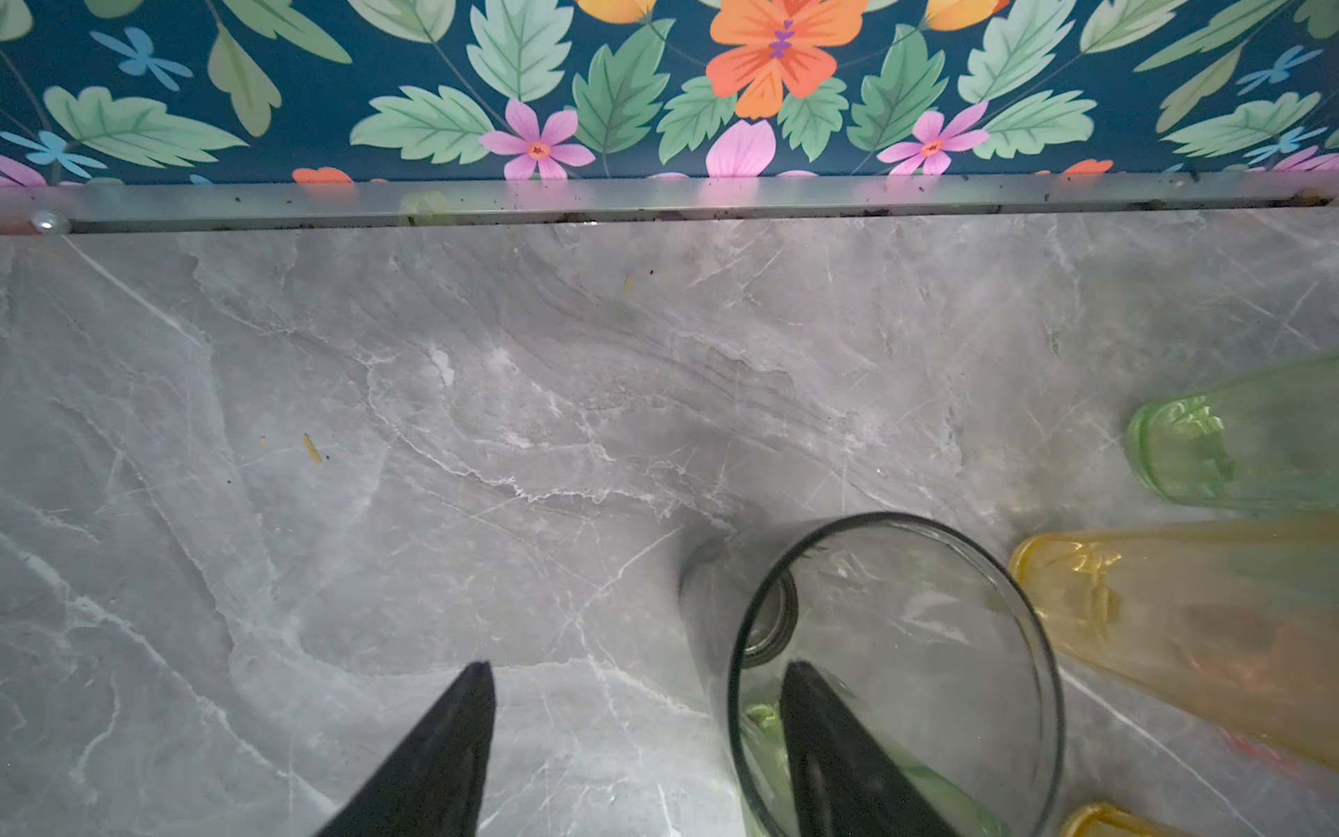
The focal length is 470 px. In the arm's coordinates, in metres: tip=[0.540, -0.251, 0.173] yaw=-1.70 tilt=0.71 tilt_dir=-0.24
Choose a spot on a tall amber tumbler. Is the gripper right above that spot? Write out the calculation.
Tall amber tumbler: pixel (1197, 608)
Where the gripper would land: (612, 602)
Error right in the image ≈ 0.216 m
Error up in the image ≈ 0.003 m
Image right, in the arm's axes = (cos(yaw), sin(yaw)) = (cos(-1.70), sin(-1.70)) = (-0.129, -0.992)
Image up, in the arm's axes = (-sin(yaw), cos(yaw)) = (0.992, -0.129)
Move = error right × image right + error up × image up = 0.216 × (-0.129, -0.992) + 0.003 × (0.992, -0.129) = (-0.025, -0.215) m
New position = tip + move = (0.540, -0.251) + (-0.025, -0.215) = (0.515, -0.466) m
Distance to move = √((-0.025)² + (-0.215)²) = 0.216 m
Lined up (within 0.02 m)? 0.216 ≥ 0.02, so no
